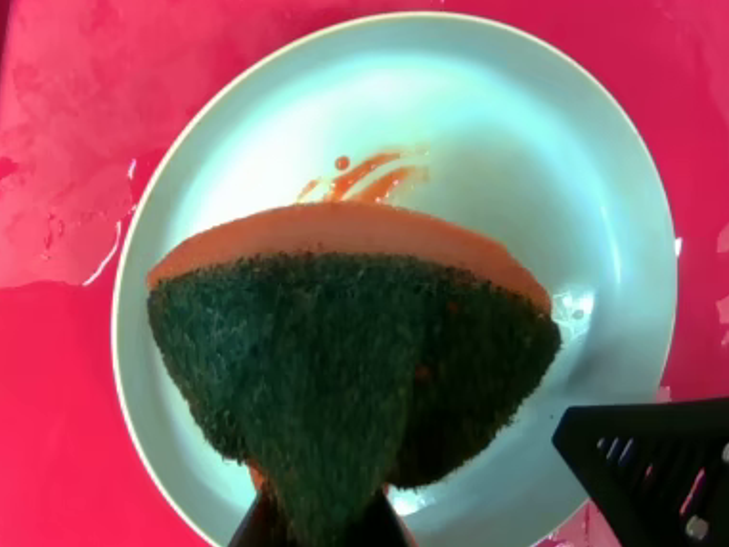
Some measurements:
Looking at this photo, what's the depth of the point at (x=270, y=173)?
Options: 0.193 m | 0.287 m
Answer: 0.193 m
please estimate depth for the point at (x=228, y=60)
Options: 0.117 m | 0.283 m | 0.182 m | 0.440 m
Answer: 0.182 m
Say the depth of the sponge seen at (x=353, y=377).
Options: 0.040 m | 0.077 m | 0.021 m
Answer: 0.077 m
